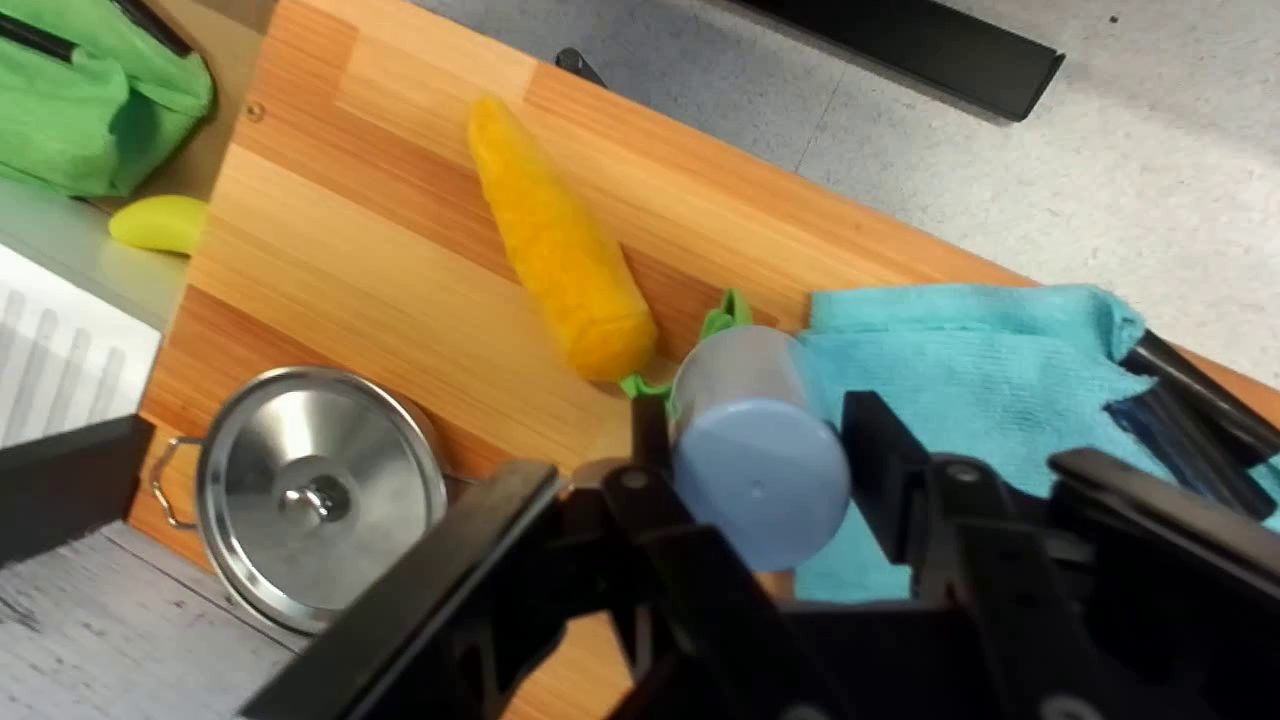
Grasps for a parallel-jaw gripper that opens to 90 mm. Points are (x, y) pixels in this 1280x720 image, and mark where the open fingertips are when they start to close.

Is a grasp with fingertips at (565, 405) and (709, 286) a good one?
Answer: Yes

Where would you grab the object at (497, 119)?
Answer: [[505, 283], [630, 195]]

